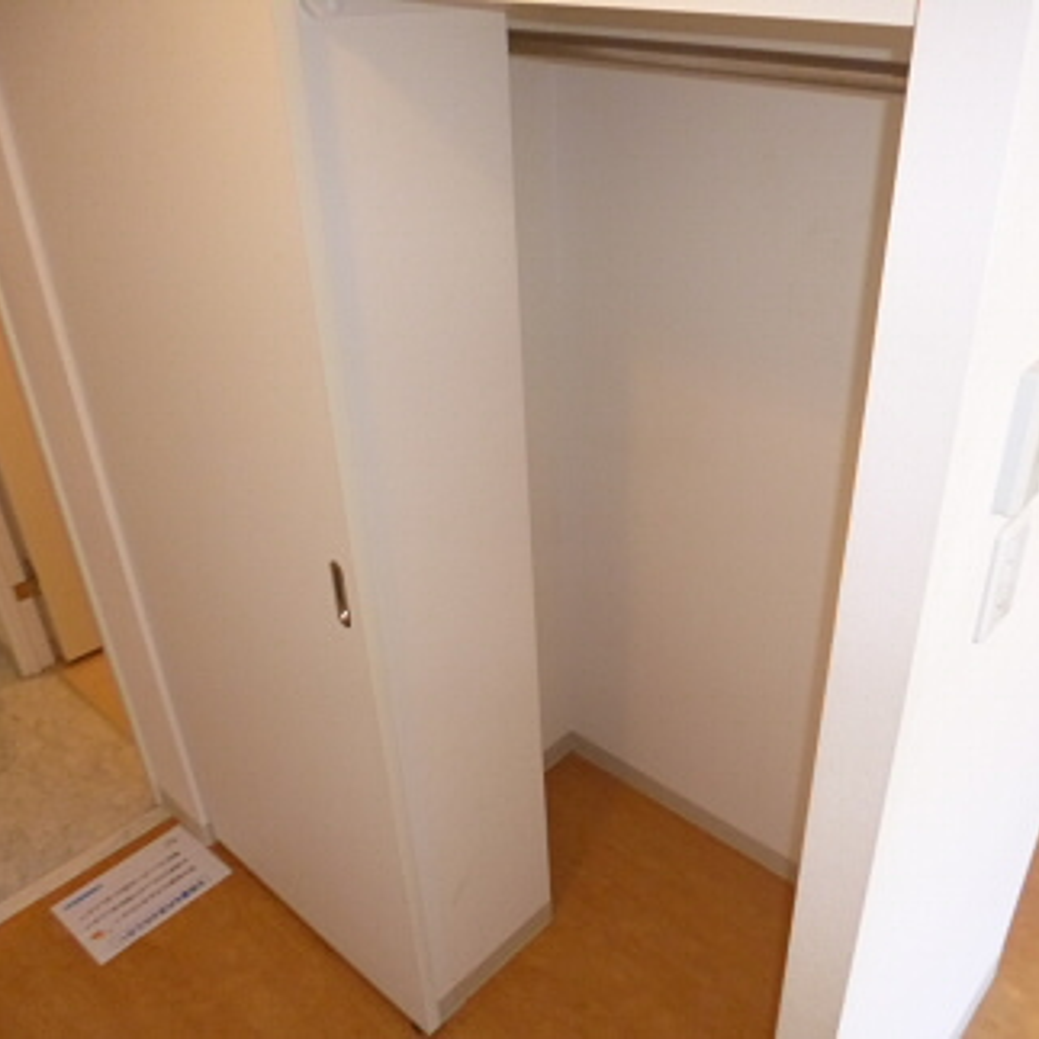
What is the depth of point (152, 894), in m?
2.102
